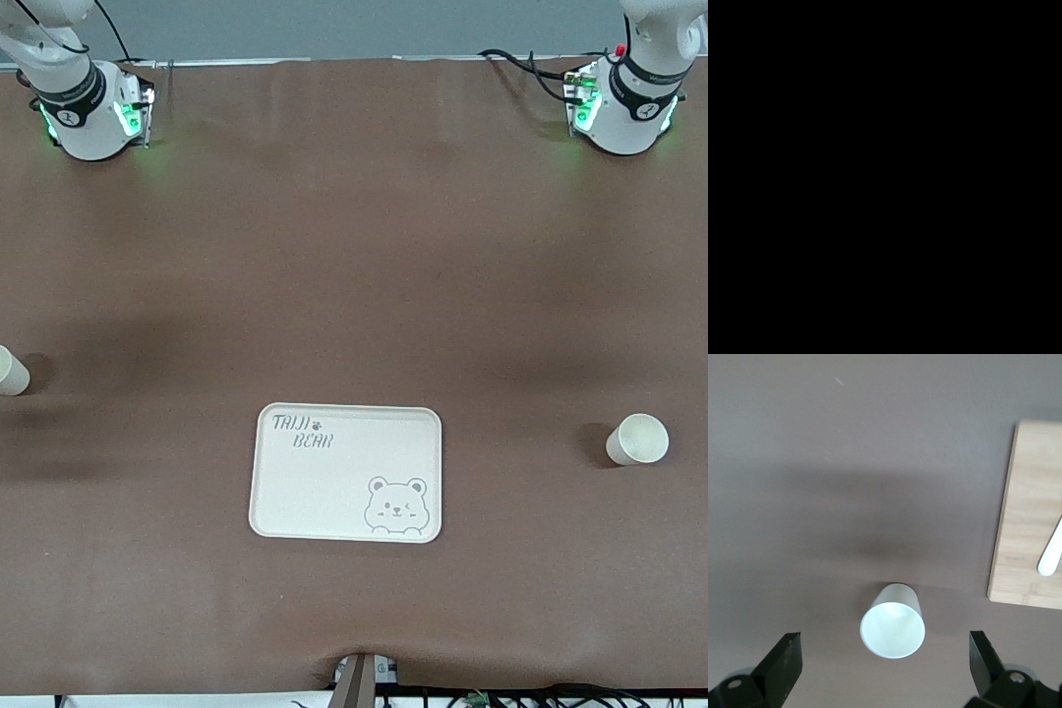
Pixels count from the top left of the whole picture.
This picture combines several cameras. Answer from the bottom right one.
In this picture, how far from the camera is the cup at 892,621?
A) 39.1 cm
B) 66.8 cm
A
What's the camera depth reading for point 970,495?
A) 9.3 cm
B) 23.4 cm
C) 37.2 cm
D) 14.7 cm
C
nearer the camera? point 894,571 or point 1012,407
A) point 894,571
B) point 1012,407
B
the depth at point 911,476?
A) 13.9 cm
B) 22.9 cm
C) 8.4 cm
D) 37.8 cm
D
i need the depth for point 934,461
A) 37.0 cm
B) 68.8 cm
A
